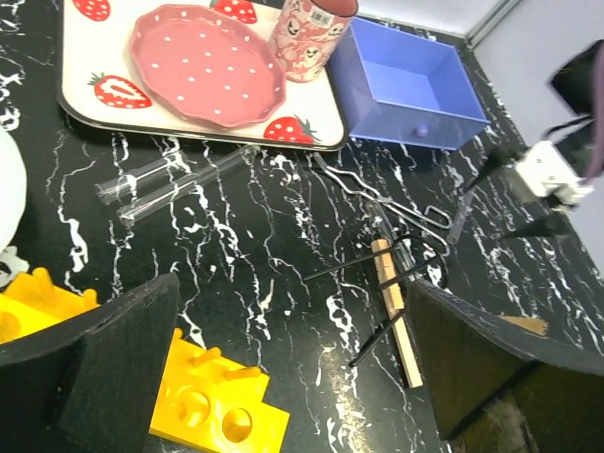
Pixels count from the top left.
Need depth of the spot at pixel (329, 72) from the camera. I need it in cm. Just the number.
60.1
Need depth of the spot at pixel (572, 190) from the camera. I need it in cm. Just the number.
38.6
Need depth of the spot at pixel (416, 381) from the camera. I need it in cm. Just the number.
42.8
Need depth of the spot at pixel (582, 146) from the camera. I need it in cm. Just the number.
41.4
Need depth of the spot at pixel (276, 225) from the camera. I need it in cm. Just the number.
45.2
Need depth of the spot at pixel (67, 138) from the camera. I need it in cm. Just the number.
39.0
